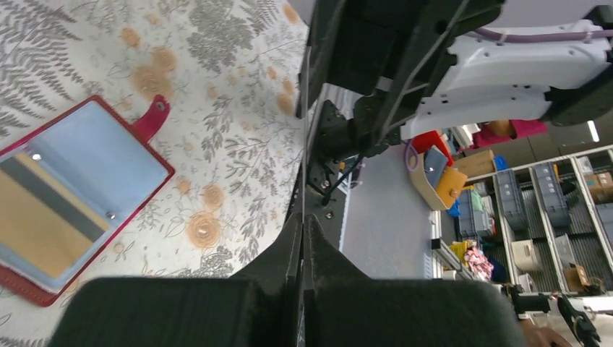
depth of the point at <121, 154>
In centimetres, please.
29.1 centimetres
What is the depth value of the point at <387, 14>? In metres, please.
0.210 metres
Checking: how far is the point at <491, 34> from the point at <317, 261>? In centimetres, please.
36.2 centimetres
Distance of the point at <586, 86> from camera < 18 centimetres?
no
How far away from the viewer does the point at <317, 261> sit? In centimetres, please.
8.4 centimetres
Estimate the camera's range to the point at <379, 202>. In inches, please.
26.6 inches
